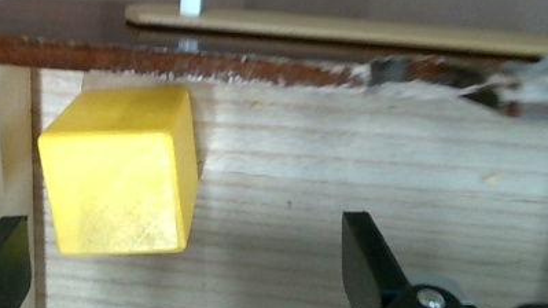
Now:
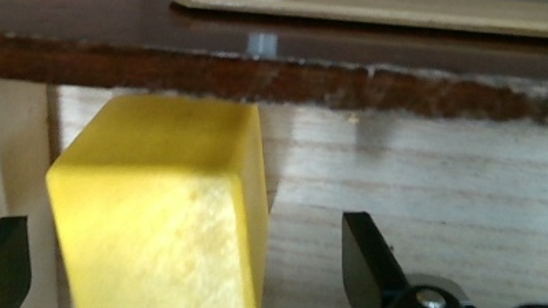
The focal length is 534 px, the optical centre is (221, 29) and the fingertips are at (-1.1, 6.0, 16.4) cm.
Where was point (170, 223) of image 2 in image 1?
[125, 170]
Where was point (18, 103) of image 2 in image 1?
[12, 95]
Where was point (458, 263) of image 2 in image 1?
[337, 213]
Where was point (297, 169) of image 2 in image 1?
[219, 144]
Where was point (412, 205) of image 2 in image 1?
[302, 168]
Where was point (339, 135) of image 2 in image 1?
[248, 118]
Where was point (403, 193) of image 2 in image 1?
[295, 160]
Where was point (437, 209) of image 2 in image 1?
[319, 170]
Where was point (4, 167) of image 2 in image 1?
[2, 141]
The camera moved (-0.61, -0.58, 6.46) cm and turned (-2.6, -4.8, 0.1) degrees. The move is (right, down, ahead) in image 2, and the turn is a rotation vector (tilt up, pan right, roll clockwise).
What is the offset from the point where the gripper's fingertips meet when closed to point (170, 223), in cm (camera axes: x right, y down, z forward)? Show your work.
Same point in image 1: (125, 170)
Lens distortion: small
Without the rotation = (125, 170) rotated by (2.6, 4.8, -0.1) degrees = (172, 143)
Disparity in y = 143 − 223 = -80 px
Pixels from centre = 143 − 29 = 114 px
Depth = (focal length × move down − pixels from centre × move ahead) / disparity = (534 × (-0.58) − 114 × 6.46) / (-80) = (-309.72 − 736.44) / (-80) = -1046.16 / (-80) = 13.1 cm
Right of the camera = (x − centre x) × depth / focal length = (170 − 221) × 13.1 / 534 = -1.3 cm
Down from the camera = (y − centre y) × depth / focal length = (223 − 29) × 13.1 / 534 = 4.8 cm
Offset = (right, down, depth) − fingertips = (-1.3, 4.8, 13.1) − (-1.1, 6.0, 16.4) = (-0.2, -1.2, -3.3) cm
Between the fingers? maybe
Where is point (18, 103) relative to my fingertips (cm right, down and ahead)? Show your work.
Same point in image 1: (12, 95)
Lens distortion: small
Without the rotation = (12, 95) rotated by (2.6, 4.8, -0.1) degrees = (63, 69)
Disparity in x = 63 − 18 = 45 px
Pixels from centre = 63 − 221 = -158 px
Depth = (focal length × move right − pixels from centre × move ahead) / disparity = (534 × (-0.61) − (-158) × 6.46) / 45 = (-325.74 − (-1020.68)) / 45 = 694.94 / 45 = 15.4 cm
Right of the camera = (x − centre x) × depth / focal length = (18 − 221) × 15.4 / 534 = -5.9 cm
Down from the camera = (y − centre y) × depth / focal length = (103 − 29) × 15.4 / 534 = 2.1 cm
Offset = (right, down, depth) − fingertips = (-5.9, 2.1, 15.4) − (-1.1, 6.0, 16.4) = (-4.8, -3.9, -1.0) cm
Between the fingers? no
